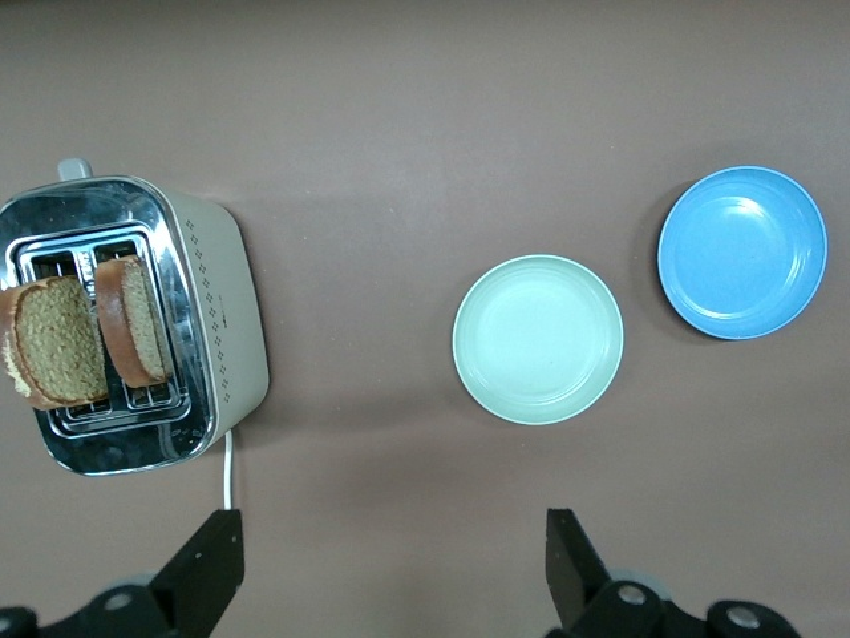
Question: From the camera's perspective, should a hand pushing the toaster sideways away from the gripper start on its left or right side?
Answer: right

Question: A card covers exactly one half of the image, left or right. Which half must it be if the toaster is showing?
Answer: right

